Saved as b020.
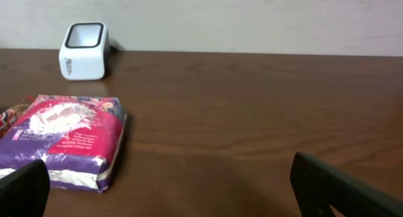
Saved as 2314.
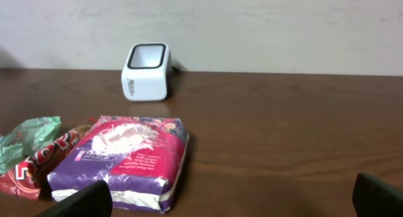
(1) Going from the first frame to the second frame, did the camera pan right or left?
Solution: Left.
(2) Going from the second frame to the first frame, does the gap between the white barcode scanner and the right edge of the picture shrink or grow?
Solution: Grow.
